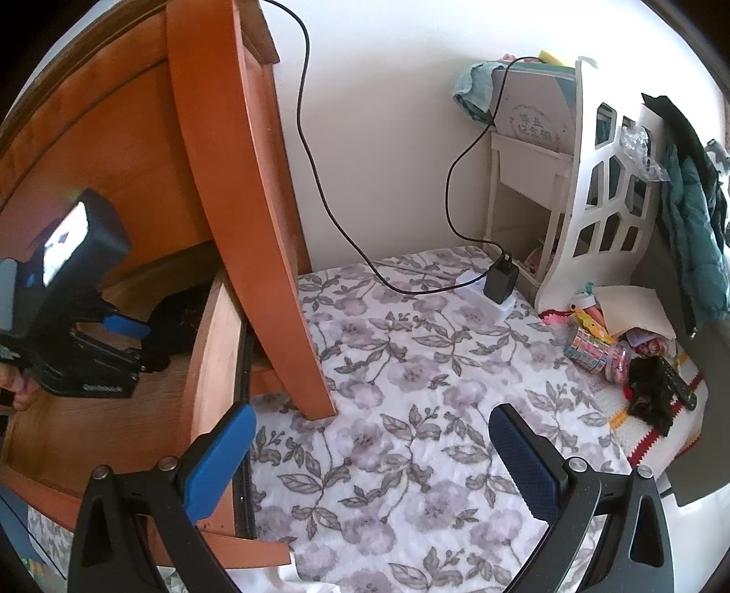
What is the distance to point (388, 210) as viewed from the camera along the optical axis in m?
0.565

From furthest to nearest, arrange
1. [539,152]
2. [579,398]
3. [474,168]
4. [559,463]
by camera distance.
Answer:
[474,168] → [539,152] → [579,398] → [559,463]

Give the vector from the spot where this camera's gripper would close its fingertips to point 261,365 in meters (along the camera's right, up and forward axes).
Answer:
(-0.114, -0.010, 0.150)

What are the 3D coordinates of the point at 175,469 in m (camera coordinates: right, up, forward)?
(-0.059, -0.045, 0.061)

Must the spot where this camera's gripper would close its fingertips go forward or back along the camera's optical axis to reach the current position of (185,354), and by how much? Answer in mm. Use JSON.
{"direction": "forward", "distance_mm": 105}

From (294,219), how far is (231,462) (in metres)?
0.522

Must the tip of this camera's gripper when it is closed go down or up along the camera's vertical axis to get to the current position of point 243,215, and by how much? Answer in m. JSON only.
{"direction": "up", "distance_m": 0.109}

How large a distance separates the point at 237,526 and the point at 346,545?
18.9 centimetres

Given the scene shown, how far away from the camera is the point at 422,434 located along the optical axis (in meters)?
0.330

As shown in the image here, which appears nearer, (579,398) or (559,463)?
(559,463)

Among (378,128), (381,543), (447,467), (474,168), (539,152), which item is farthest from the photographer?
(474,168)

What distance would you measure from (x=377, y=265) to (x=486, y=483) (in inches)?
18.44

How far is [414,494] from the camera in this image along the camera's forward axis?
10.92 inches

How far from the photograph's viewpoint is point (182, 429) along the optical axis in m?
0.113

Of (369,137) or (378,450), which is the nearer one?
(378,450)

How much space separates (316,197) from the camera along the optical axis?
1.708 feet

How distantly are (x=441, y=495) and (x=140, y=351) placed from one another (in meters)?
0.341

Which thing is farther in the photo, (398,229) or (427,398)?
(398,229)

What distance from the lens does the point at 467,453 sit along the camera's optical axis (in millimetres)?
306

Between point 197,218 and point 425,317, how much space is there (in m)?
0.389

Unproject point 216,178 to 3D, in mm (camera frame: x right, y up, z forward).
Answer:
(-99, 92, 144)

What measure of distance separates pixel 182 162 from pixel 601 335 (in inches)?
22.88

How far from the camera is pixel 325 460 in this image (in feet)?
1.040

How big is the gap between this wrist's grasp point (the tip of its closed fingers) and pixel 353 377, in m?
0.279

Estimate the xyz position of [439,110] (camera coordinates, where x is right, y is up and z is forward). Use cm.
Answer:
(14.0, 42.1, 43.0)

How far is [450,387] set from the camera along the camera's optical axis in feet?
1.236

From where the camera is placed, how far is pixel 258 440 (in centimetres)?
33.8
